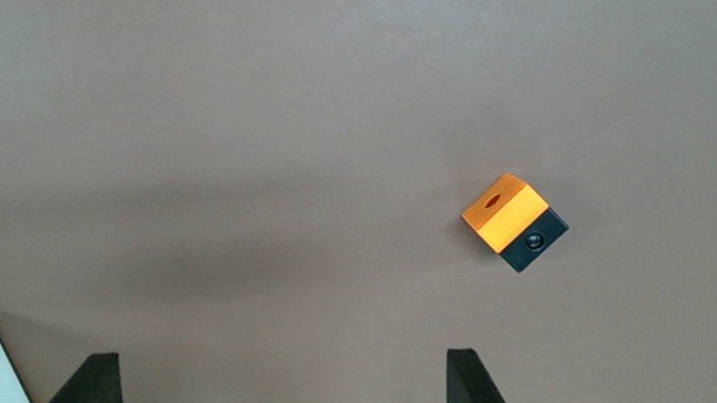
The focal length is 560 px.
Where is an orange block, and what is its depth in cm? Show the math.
Pixel: (509, 205)
Endpoints: (480, 234), (530, 187)
Span in the image = √((530 − 480)² + (234 − 187)²) = 69 px
Physical span ≈ 7.0 cm
Depth = focal length × physical span / span in the image = 560 × 7.0 / 69 = 56.8 cm
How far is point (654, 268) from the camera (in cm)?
64.4
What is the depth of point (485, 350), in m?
0.667
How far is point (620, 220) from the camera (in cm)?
63.7
